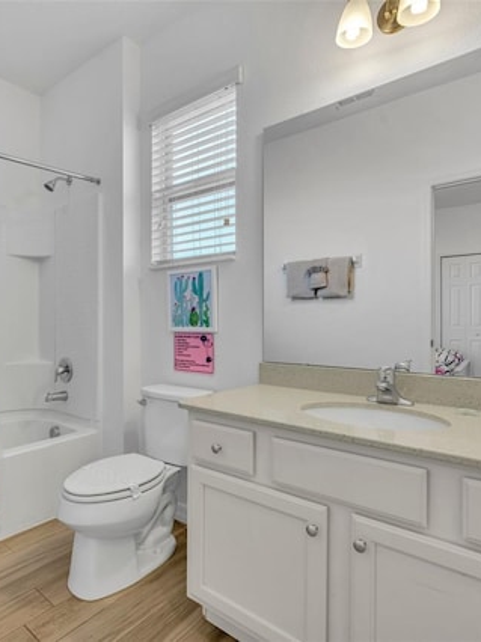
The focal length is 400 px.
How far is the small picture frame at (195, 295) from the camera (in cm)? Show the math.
Opposite edges: (193, 269), (193, 331)
Real size ≈ 31.9 cm
Size in pixels = 331 − 269 = 62 px
Distance = focal length × real size / size in pixels = 400 × 31.9 / 62 = 205.8 cm
